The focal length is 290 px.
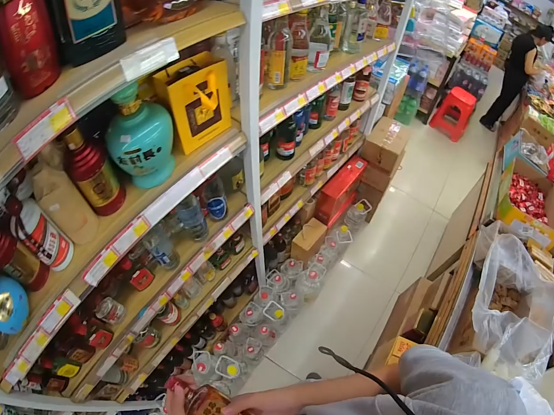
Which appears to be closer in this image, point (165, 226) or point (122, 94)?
point (122, 94)

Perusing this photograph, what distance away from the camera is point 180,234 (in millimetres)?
851

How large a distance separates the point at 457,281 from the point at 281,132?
0.899m

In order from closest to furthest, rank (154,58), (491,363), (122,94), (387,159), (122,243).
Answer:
(154,58), (122,94), (122,243), (491,363), (387,159)

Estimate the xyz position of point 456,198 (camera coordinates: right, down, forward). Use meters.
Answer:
(1.449, -0.077, 2.055)

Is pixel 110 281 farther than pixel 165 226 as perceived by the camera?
No

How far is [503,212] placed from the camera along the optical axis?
0.932 meters

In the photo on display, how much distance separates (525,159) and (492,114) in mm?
2131

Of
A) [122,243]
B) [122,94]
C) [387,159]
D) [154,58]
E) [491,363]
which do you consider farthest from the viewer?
[387,159]

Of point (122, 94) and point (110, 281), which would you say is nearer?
point (122, 94)

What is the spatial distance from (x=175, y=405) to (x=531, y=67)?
133.31 inches

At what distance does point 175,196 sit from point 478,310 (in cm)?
89.2

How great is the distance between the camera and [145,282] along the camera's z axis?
2.431ft

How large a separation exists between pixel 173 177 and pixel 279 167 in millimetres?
491

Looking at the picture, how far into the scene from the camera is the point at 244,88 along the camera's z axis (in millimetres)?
576

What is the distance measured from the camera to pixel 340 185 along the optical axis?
1.508m

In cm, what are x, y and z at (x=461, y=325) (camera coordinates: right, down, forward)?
(64.3, 43.3, 82.8)

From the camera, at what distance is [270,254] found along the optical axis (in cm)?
152.4

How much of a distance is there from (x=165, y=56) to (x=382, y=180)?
1.543 metres

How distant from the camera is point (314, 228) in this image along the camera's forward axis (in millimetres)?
1566

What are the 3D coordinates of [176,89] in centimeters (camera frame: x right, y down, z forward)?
(-20.1, -22.2, 50.9)

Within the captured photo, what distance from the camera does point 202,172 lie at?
2.054ft

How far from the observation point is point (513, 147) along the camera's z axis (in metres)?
1.154
